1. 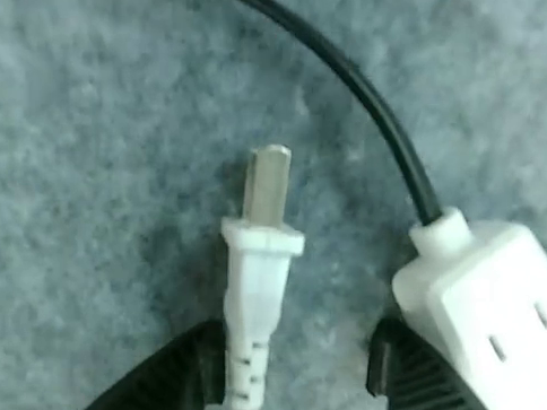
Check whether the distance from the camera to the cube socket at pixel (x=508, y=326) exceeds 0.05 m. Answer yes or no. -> Yes.
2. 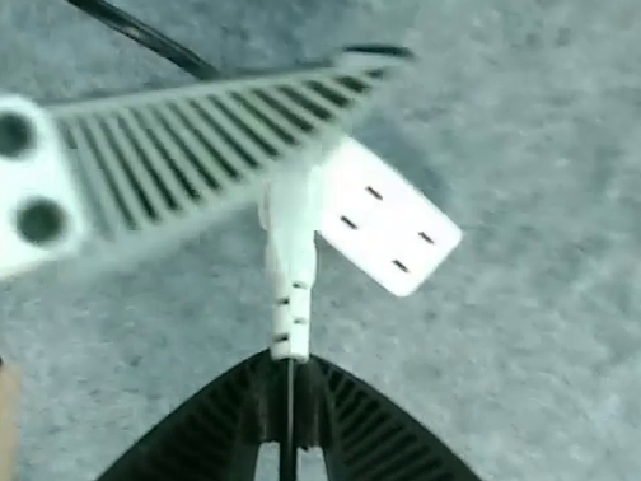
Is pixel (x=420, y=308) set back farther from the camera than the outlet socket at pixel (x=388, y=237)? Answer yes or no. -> Yes.
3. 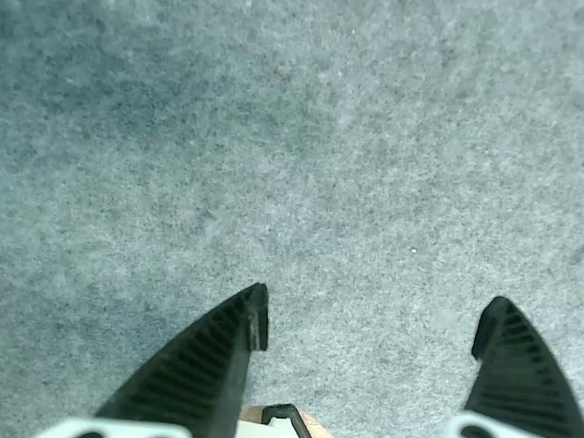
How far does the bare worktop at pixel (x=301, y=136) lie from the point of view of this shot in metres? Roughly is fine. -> 0.18 m.
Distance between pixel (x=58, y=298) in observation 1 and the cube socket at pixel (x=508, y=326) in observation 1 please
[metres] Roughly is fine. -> 0.09 m.
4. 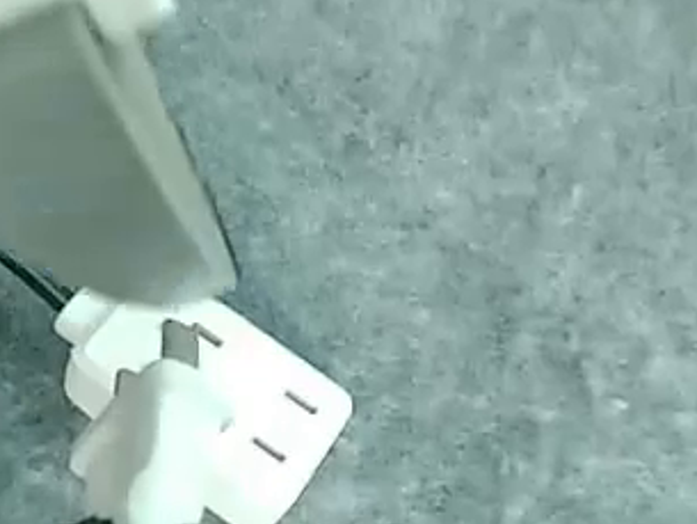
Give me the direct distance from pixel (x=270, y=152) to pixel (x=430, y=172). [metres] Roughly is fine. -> 0.03 m.
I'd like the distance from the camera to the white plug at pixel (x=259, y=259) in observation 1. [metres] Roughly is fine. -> 0.10 m.
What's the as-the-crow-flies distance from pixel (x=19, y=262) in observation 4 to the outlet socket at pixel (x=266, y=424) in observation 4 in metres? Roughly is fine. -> 0.06 m.
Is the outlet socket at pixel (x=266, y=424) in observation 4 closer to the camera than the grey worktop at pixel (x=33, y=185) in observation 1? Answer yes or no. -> No.
